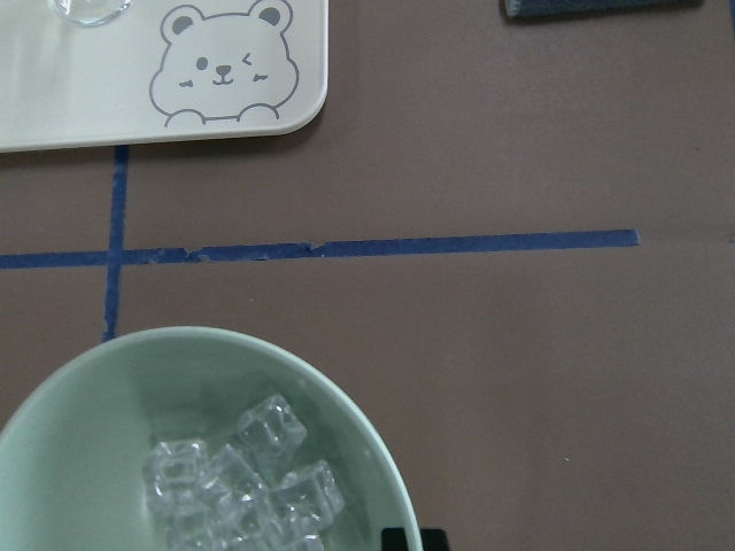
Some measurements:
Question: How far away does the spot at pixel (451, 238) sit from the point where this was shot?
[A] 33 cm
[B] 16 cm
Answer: A

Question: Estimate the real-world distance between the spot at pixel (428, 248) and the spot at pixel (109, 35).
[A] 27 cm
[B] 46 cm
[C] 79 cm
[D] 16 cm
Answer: A

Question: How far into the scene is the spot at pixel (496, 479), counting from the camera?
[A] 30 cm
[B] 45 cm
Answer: A

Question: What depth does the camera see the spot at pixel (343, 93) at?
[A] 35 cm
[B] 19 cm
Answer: A

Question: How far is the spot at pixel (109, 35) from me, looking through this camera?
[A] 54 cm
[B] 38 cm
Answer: B

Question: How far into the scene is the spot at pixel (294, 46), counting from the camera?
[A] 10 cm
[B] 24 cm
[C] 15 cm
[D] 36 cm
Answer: D

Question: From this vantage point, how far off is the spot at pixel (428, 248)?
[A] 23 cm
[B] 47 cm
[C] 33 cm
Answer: C

